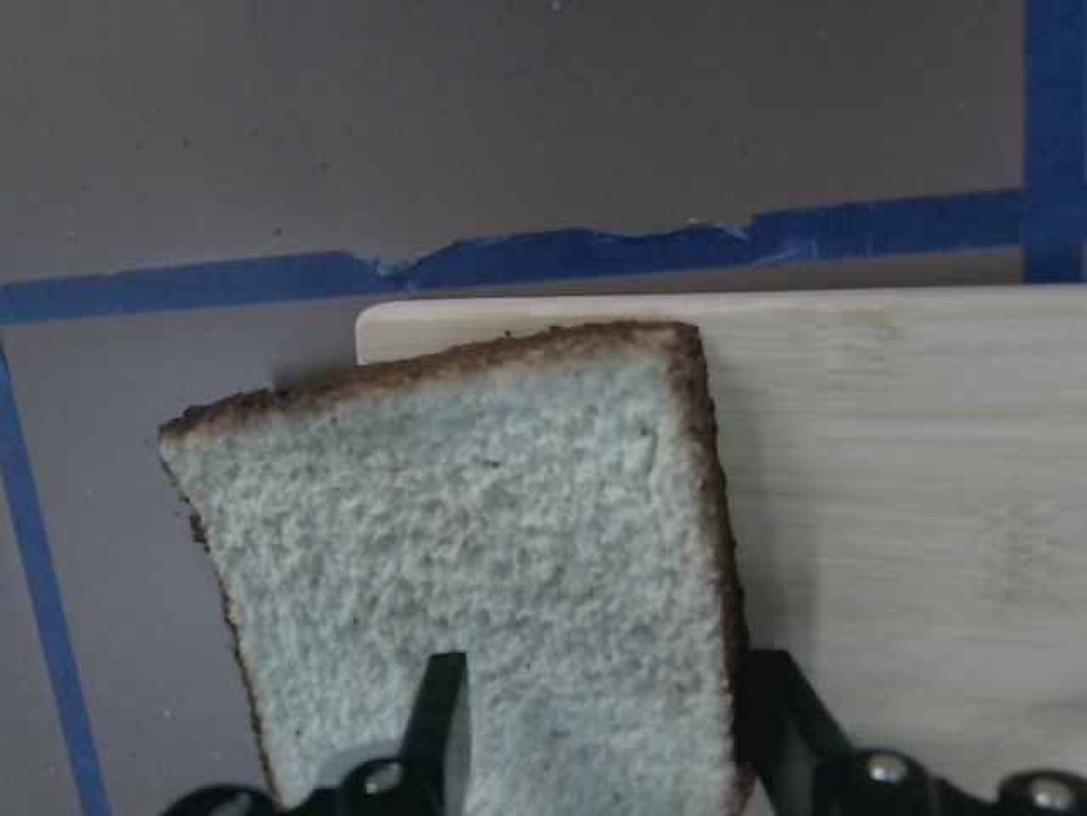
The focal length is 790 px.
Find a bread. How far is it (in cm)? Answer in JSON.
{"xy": [506, 502], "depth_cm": 14.2}
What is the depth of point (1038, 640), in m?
0.144
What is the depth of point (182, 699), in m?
0.206
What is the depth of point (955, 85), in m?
0.137
